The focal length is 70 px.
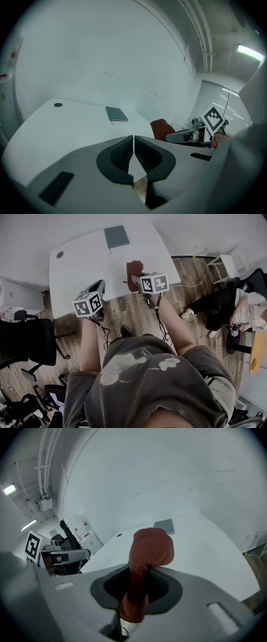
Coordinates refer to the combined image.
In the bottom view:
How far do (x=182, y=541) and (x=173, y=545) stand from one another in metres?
0.05

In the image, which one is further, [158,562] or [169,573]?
[158,562]

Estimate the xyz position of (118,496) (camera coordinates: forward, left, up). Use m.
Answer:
(0.648, 0.159, 0.419)

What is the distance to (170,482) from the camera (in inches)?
15.76

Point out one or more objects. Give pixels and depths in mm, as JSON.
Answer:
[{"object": "cloth", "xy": [151, 545], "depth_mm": 100}]

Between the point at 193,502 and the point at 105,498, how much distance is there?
91.4 cm

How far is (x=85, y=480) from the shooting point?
2.288 ft

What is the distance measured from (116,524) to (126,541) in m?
0.41

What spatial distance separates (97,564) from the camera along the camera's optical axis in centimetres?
42.9

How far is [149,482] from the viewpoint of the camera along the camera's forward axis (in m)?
0.47

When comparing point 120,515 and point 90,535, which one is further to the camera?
point 90,535

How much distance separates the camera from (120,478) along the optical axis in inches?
21.02

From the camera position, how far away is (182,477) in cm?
33.9

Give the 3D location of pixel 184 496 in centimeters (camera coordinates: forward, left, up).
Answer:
(40.8, -41.2, 30.3)

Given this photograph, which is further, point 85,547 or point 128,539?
point 85,547

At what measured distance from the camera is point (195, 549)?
0.689 feet

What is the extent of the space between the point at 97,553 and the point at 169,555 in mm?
625

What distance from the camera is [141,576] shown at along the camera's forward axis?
8.3cm
